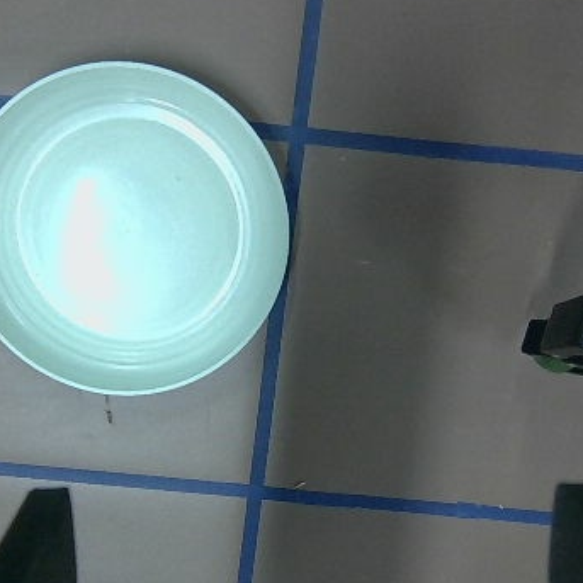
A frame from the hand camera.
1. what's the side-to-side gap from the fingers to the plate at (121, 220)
9.8 cm left
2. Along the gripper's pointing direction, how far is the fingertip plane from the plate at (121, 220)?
~33.0 cm
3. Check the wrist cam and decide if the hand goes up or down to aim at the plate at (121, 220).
up
